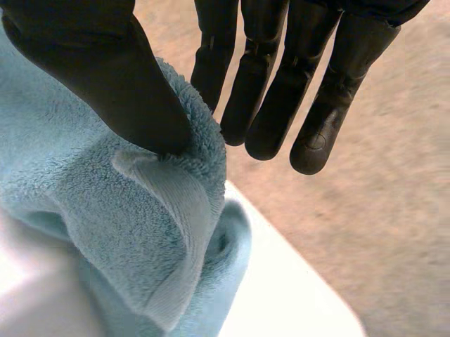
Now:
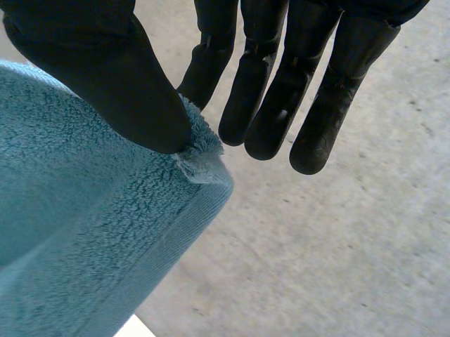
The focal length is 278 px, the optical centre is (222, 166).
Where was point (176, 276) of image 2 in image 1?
[302, 182]
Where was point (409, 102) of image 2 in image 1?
out of view
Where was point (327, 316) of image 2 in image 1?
out of view
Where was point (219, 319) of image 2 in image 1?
[344, 224]
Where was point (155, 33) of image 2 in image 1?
out of view
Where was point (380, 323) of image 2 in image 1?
out of view
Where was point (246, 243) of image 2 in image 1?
[380, 152]
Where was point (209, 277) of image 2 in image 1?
[336, 185]
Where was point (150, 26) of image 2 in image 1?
out of view
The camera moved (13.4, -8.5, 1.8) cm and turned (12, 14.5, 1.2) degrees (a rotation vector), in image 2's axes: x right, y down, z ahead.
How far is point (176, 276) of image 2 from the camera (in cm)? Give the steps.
Same point in image 1: (302, 182)
Lens distortion: small
Corrected for the turn = (302, 182) rotated by (-12, -14.5, -1.2) degrees = (232, 239)
Disparity in x = 232 − 176 = 56 px
Pixels from centre = 232 − 222 = 10 px
Depth = (focal length × move right − pixels from centre × move ahead) / disparity = (278 × 13.4 − 10 × 1.8) / 56 = (3725.2 − 18) / 56 = 3707.2 / 56 = 66.2 cm
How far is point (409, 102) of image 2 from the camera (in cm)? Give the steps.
Same point in image 1: out of view, so can't triangulate
Depth by eye ≈ 68.6 cm
